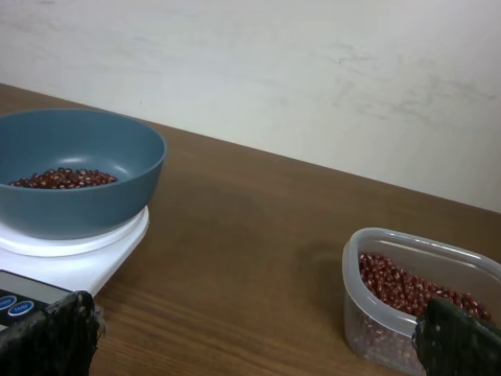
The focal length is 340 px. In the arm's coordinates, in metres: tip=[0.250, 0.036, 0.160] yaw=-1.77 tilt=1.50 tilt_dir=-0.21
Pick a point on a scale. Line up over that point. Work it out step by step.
Scale: pixel (4, 272)
Going straight down, the gripper lands: below the image
Gap right in the image ≈ -0.185 m
Gap up in the image ≈ 0.138 m
Image right, in the arm's axes = (cos(yaw), sin(yaw)) = (cos(-1.77), sin(-1.77)) = (-0.198, -0.980)
Image up, in the arm's axes = (-sin(yaw), cos(yaw)) = (0.980, -0.198)
Move = gap right · image right + gap up · image up = -0.185 · (-0.198, -0.980) + 0.138 · (0.980, -0.198) = (0.172, 0.154) m
Target = tip + move = (0.250, 0.036) + (0.172, 0.154) = (0.422, 0.190) m
Distance to move = √(0.172² + 0.154²) = 0.231 m
Lined up already (within 0.02 m)? 0.231 ≥ 0.02, so no
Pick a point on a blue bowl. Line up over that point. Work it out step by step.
Blue bowl: pixel (20, 144)
Going straight down, the gripper lands: below the image
Gap right in the image ≈ -0.234 m
Gap up in the image ≈ 0.253 m
Image right, in the arm's axes = (cos(yaw), sin(yaw)) = (cos(-1.77), sin(-1.77)) = (-0.198, -0.980)
Image up, in the arm's axes = (-sin(yaw), cos(yaw)) = (0.980, -0.198)
Move = gap right · image right + gap up · image up = -0.234 · (-0.198, -0.980) + 0.253 · (0.980, -0.198) = (0.294, 0.179) m
Target = tip + move = (0.250, 0.036) + (0.294, 0.179) = (0.544, 0.215) m
Distance to move = √(0.294² + 0.179²) = 0.344 m
Lined up already (within 0.02 m)? 0.344 ≥ 0.02, so no
